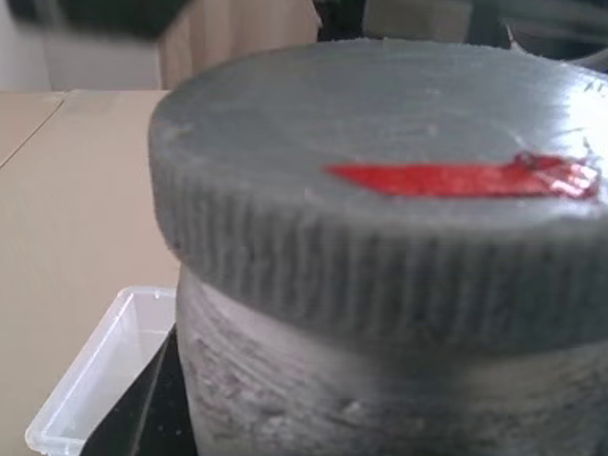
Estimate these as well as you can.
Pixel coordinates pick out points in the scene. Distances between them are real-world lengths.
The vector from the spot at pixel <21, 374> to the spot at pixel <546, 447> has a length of 288 millimetres.
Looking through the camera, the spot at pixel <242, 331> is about 55 millimetres away.
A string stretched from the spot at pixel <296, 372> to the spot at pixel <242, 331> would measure 6 millimetres.
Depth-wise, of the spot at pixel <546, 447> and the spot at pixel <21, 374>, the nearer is the spot at pixel <546, 447>.
